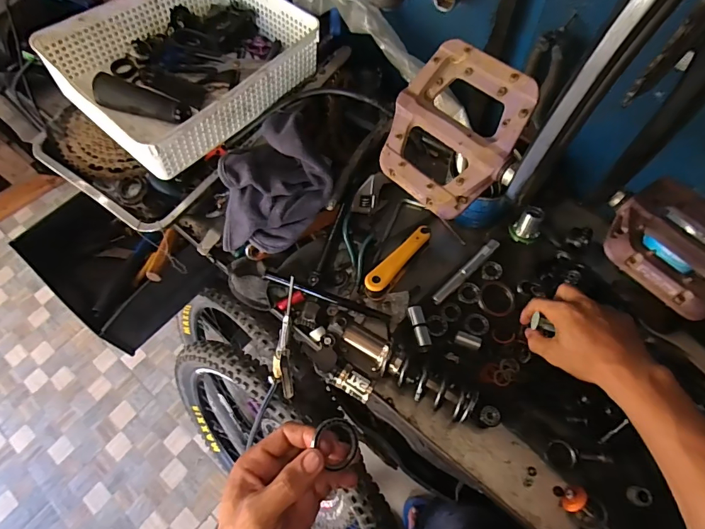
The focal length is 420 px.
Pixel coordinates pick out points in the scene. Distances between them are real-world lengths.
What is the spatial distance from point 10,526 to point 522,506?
4.941 ft

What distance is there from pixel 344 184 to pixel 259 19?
0.330 m

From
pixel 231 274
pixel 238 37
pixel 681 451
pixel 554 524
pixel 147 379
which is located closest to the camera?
pixel 681 451

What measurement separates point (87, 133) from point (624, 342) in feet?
2.457

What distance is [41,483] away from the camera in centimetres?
127.5

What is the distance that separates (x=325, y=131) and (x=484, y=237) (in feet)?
0.932

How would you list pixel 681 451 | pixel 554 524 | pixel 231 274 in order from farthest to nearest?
pixel 231 274, pixel 554 524, pixel 681 451

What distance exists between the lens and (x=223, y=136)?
23.49 inches

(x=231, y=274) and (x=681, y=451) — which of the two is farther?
(x=231, y=274)

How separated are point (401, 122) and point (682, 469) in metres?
0.374

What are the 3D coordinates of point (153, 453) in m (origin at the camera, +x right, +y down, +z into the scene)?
(-0.623, 0.591, 1.313)

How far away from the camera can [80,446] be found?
132.3 cm

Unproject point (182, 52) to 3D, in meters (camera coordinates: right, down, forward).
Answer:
(-0.263, -0.328, 0.650)

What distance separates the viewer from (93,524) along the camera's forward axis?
4.052 feet

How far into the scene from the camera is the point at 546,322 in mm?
495

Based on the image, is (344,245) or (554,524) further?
(344,245)

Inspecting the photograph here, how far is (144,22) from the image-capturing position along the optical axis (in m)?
0.634

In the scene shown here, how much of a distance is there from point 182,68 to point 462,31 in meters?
0.410

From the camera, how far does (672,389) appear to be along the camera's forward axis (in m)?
0.390

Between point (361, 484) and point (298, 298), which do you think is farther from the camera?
point (361, 484)

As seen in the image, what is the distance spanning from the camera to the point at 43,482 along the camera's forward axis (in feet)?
4.191

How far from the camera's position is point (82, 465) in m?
1.305

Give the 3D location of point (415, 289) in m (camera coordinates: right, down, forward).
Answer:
(0.091, 0.036, 0.604)
